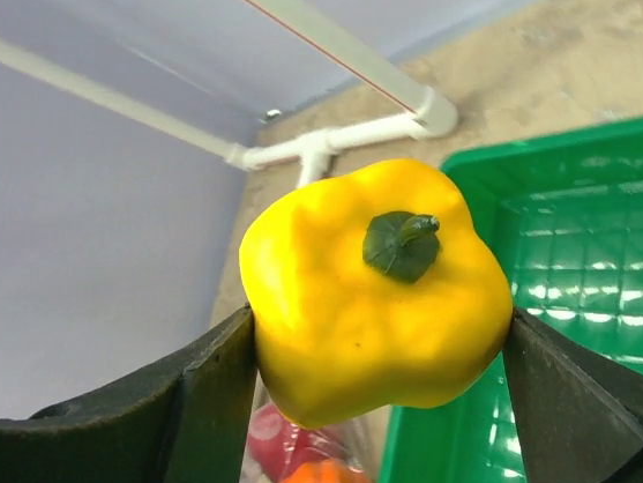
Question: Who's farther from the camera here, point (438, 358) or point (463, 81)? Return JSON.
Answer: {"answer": "point (463, 81)"}

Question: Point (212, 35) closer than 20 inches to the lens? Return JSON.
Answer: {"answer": false}

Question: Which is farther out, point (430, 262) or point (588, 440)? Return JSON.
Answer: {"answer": "point (430, 262)"}

